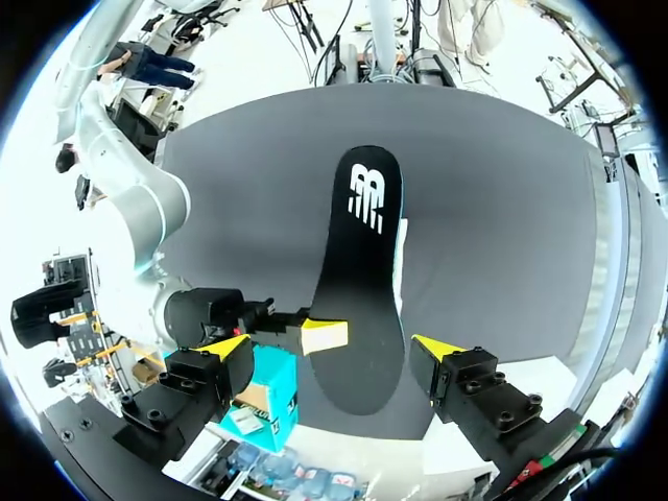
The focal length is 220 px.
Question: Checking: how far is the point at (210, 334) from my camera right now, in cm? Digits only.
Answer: 15.6

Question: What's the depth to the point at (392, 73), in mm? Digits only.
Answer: 739

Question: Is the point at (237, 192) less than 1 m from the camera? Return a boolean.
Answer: True

